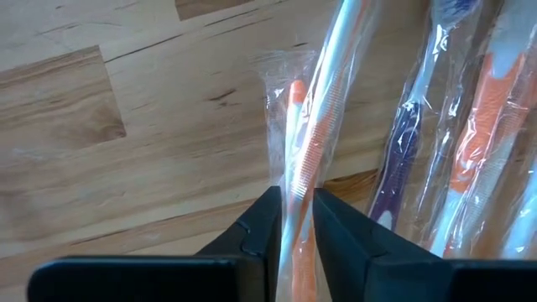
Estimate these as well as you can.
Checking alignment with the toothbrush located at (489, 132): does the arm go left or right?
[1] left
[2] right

[2] right

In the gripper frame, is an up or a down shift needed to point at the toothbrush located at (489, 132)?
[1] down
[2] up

[2] up

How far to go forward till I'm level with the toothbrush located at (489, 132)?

1.3 cm.

